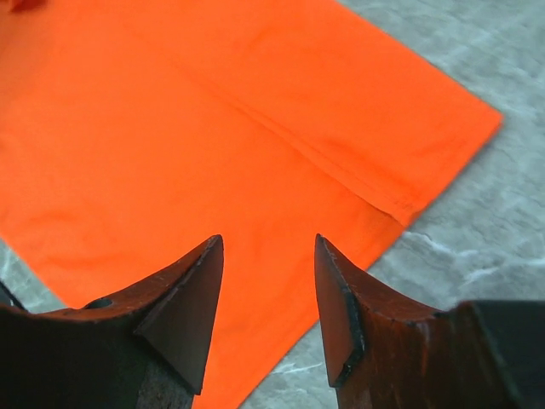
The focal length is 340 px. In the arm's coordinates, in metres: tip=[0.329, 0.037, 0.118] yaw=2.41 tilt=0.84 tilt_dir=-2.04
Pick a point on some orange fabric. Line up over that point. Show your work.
Orange fabric: pixel (167, 123)
Where the gripper would land: (312, 217)
Offset right in the picture ≈ -0.123 m
Offset up in the picture ≈ 0.074 m
Picture right, in the arm's axes = (cos(yaw), sin(yaw)) = (cos(2.41), sin(2.41)) = (-0.744, 0.668)
Picture up, in the arm's axes = (-sin(yaw), cos(yaw)) = (-0.668, -0.744)
Move = offset right * picture right + offset up * picture up = -0.123 * (-0.744, 0.668) + 0.074 * (-0.668, -0.744) = (0.042, -0.137) m
New position = tip + move = (0.329, 0.037) + (0.042, -0.137) = (0.371, -0.100) m
Distance to move = sqrt(0.042^2 + (-0.137)^2) = 0.143 m
Already lined up (within 0.02 m)? 0.143 >= 0.02, so no
